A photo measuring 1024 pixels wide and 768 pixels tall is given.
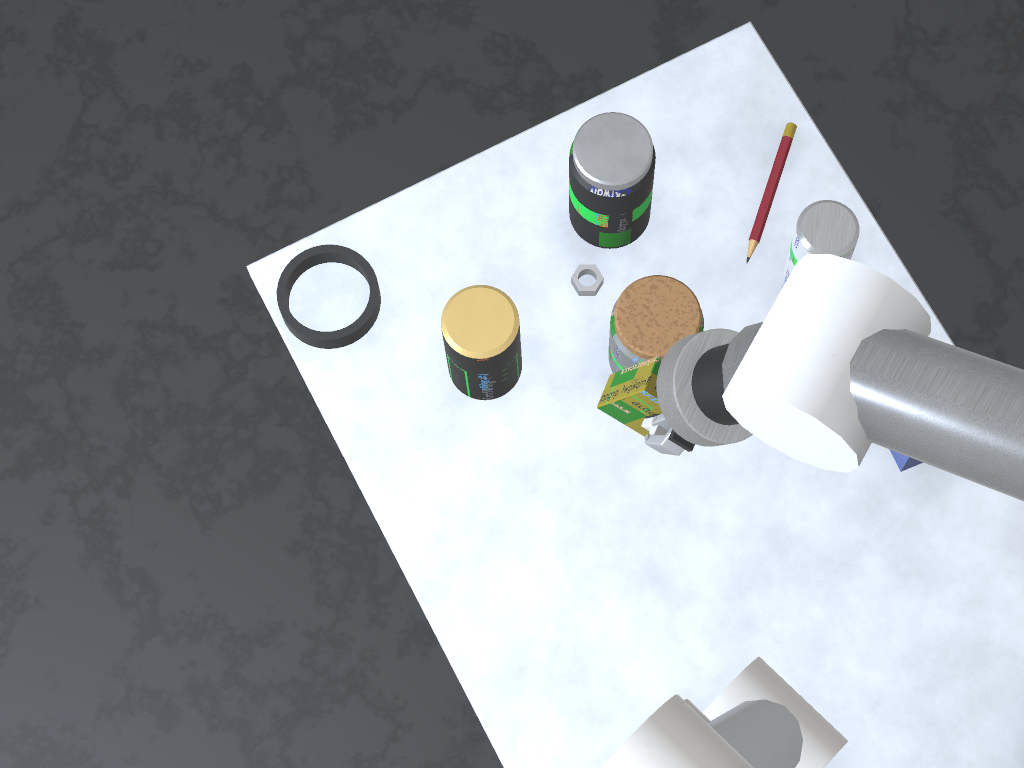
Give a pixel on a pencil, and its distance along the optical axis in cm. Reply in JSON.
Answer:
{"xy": [771, 188], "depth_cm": 184.6}

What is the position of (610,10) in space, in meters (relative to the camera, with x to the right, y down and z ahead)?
(0.143, -0.543, 2.938)

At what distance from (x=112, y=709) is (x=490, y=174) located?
110.5 centimetres

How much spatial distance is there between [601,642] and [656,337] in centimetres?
26.6

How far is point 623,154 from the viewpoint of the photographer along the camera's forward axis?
1715 mm

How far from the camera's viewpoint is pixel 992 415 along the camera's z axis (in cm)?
119.7

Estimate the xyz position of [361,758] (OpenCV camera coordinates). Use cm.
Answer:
(-19.4, 48.3, 260.7)

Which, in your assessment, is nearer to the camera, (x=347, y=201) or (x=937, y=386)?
(x=937, y=386)

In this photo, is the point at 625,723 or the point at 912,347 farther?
the point at 625,723

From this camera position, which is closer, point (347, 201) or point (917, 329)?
point (917, 329)

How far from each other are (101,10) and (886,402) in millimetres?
1993

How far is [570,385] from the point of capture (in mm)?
1802

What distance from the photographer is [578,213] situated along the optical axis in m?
1.794

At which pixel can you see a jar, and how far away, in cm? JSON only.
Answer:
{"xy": [611, 180], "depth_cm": 170.8}

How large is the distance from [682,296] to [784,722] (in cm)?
40.8

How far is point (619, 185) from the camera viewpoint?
1710 mm

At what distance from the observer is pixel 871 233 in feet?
6.038

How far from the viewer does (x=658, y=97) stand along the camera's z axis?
74.36 inches

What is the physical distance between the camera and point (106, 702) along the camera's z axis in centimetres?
263.8
